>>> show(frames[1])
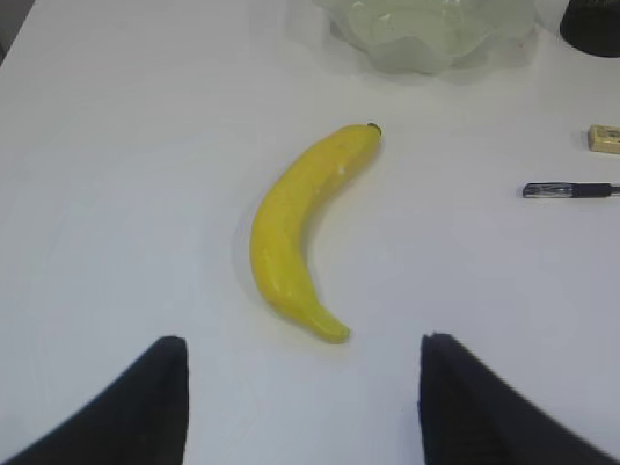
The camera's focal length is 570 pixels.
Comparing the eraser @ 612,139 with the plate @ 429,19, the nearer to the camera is the eraser.
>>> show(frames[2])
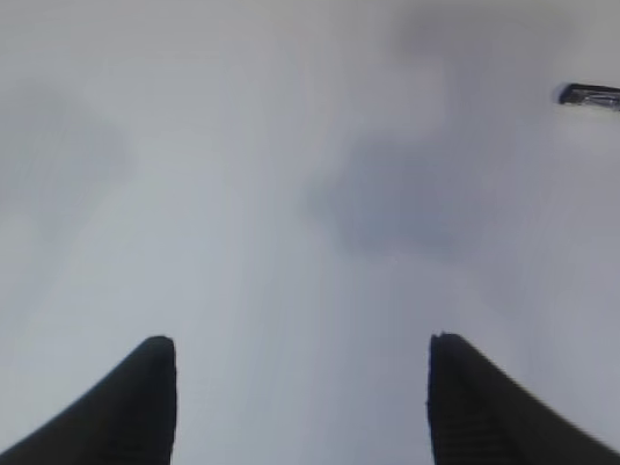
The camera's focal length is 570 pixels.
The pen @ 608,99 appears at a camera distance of 0.339 m.
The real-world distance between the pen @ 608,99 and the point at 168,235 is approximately 0.264 m.
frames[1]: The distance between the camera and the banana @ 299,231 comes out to 0.400 m.
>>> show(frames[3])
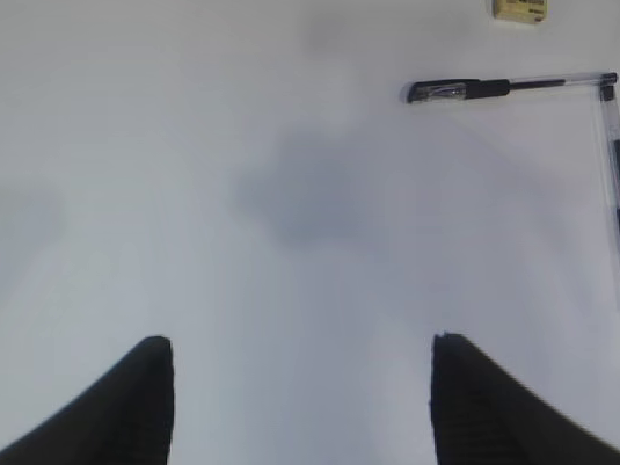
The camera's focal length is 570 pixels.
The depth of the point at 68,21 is 0.311 m.
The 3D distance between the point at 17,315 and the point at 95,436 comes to 0.239 m.
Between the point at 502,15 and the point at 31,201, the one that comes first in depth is the point at 31,201.
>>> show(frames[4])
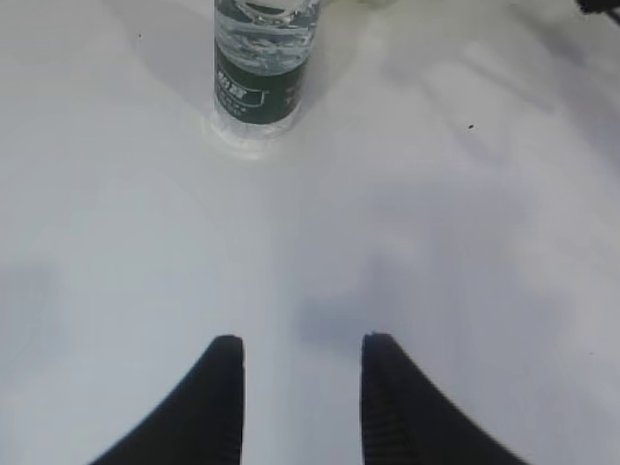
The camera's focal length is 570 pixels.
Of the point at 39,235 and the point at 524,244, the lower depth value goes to the point at 39,235.
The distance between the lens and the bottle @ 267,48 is 0.307 m.
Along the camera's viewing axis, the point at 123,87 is 0.395 m out.
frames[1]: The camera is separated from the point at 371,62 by 0.566 m.
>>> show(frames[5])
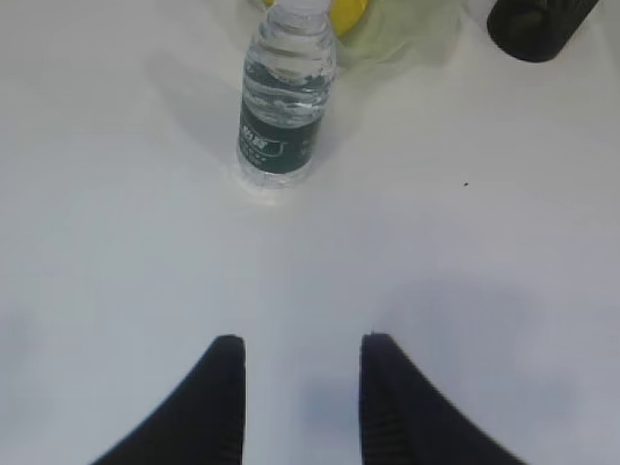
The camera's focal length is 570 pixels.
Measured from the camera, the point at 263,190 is 0.440 m away.
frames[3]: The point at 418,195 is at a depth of 0.349 m.
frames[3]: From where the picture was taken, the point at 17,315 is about 0.287 m away.
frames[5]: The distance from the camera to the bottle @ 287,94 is 0.350 m.
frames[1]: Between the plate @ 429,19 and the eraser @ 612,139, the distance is 0.231 m.
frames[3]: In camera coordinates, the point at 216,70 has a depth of 0.328 m.
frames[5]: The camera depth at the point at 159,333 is 0.377 m.
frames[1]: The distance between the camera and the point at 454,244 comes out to 0.430 m.
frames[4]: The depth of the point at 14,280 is 0.340 m.
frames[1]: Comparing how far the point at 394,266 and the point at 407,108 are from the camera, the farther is the point at 407,108.
